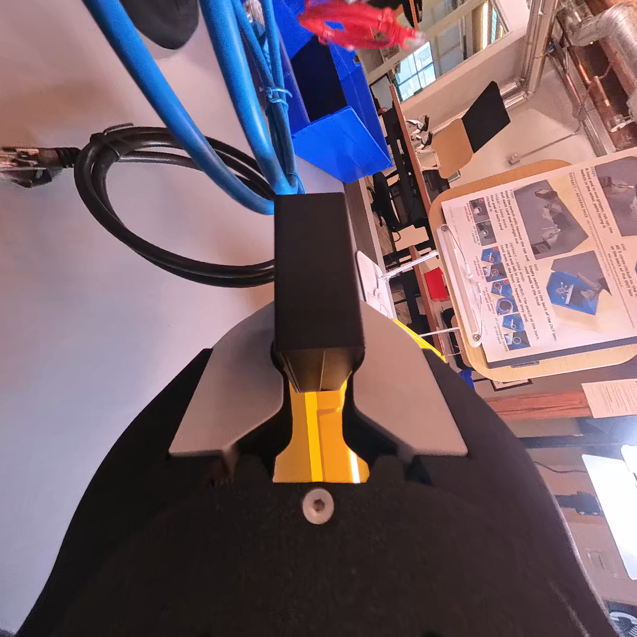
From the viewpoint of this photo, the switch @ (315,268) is 74 mm away.
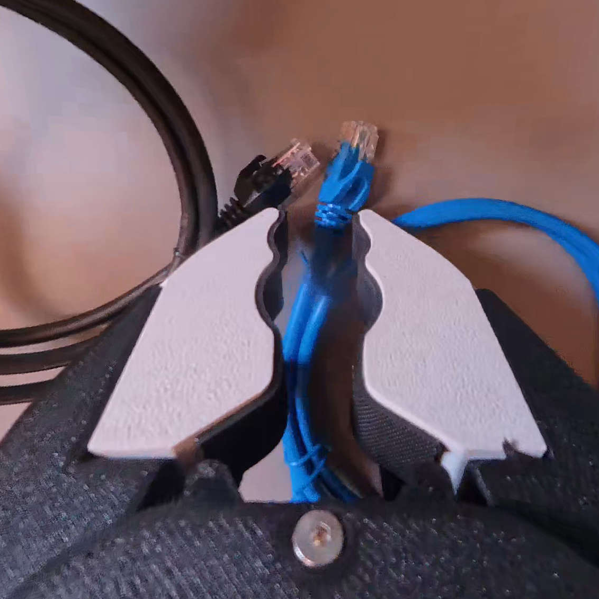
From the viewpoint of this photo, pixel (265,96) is 141 mm away.
